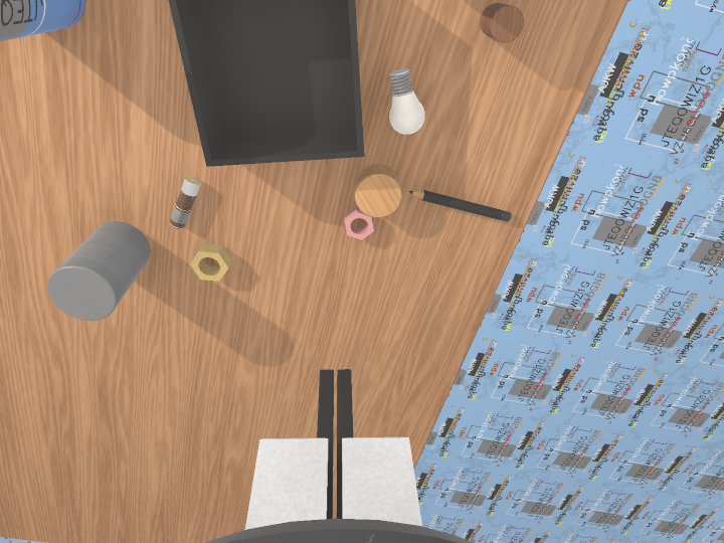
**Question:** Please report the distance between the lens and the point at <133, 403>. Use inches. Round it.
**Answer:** about 24 in

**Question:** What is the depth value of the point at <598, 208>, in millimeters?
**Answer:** about 1240 mm

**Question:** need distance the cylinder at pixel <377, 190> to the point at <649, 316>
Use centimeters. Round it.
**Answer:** about 128 cm

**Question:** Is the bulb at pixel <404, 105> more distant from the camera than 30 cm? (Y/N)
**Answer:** Y

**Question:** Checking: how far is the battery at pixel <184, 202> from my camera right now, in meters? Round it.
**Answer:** about 0.45 m

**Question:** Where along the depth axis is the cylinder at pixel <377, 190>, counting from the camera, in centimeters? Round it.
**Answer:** about 43 cm

